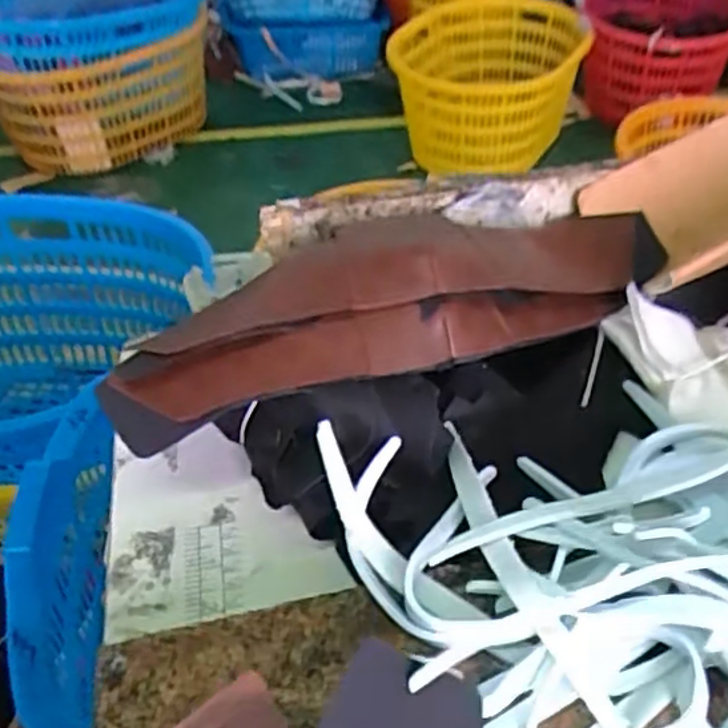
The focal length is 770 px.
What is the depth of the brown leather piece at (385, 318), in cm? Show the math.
Endpoints: (101, 390), (654, 232)
Real size ≈ 31.9 cm
Size in pixels = √((654 - 101)² + (390 - 232)²) = 575 px
Distance = focal length · real size / size in pixels = 770 · 31.9 / 575 = 42.7 cm
